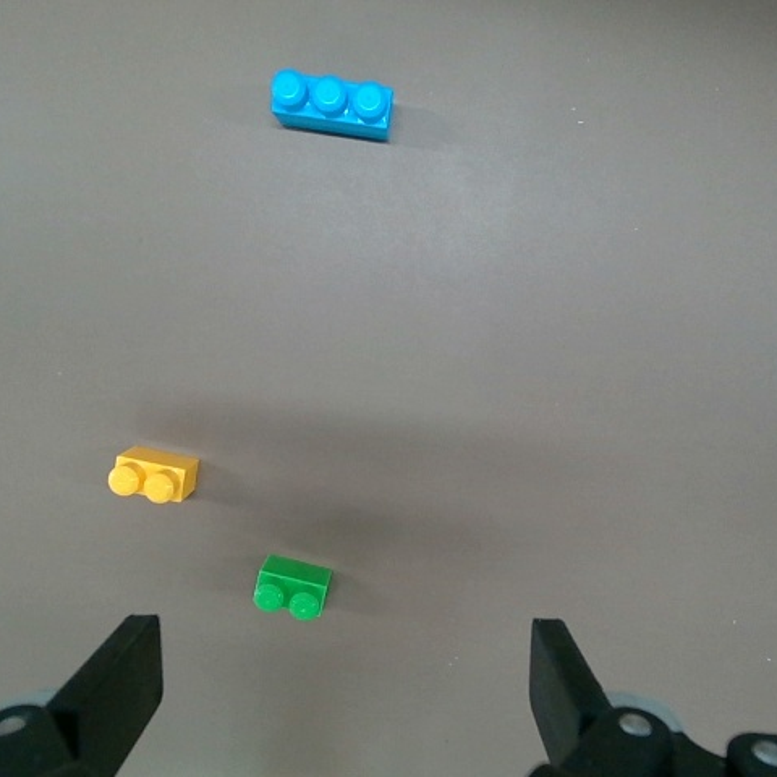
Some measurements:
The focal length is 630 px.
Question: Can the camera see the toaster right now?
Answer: no

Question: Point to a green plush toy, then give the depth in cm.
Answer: I can't answer that: there isn't a green plush toy in the photo.

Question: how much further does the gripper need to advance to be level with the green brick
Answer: I'd say 38.4 cm.

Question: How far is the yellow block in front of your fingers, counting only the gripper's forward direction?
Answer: Estimated 37.1 cm.

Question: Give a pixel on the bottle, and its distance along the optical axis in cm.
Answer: I can't tell, because I don't see any bottle.

